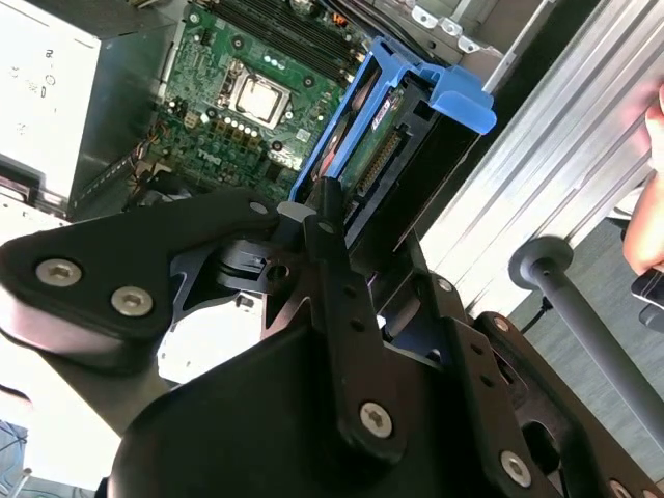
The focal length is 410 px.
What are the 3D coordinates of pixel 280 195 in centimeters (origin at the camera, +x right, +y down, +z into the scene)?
(-5.7, -5.8, 47.1)

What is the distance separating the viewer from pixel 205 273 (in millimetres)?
102

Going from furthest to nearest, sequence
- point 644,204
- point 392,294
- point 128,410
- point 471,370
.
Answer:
point 644,204 → point 392,294 → point 471,370 → point 128,410

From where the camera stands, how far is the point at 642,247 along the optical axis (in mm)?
569

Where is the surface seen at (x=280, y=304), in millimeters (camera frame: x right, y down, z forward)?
(-13, 15, 109)

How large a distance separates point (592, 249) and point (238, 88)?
158.1 cm

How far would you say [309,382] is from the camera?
0.074 meters

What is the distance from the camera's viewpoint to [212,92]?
0.412 m

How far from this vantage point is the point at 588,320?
46.2 centimetres

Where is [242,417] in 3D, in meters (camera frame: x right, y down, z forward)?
(-0.014, 0.026, 0.062)

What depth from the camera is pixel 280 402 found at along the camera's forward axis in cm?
6.8

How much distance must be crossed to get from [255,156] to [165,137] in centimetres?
9.7

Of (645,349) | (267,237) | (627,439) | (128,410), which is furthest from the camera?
(627,439)

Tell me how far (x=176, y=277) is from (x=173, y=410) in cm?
3.7

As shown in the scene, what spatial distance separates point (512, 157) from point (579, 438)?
0.429 metres

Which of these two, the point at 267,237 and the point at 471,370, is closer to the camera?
the point at 471,370

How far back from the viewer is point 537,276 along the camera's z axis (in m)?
0.515

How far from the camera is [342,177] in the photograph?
154 mm

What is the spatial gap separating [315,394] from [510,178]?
18.46 inches

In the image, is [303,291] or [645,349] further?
[645,349]

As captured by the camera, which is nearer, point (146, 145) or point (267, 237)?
point (267, 237)

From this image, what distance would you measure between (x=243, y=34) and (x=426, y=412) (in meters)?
0.395

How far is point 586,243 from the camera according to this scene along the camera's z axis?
1.526 m
